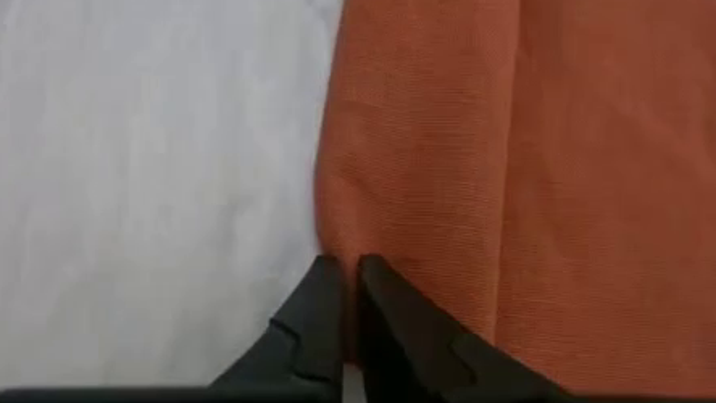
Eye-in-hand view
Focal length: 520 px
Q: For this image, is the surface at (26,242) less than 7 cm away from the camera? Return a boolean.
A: False
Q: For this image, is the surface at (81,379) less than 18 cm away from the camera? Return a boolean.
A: True
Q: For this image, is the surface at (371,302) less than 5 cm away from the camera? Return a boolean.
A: False
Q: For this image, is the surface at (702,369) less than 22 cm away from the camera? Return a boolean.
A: True
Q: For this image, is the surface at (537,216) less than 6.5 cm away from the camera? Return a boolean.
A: False
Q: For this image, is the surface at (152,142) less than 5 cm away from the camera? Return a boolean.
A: False
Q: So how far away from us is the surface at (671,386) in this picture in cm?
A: 11.8 cm.
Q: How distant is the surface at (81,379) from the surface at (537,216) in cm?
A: 10.3 cm.
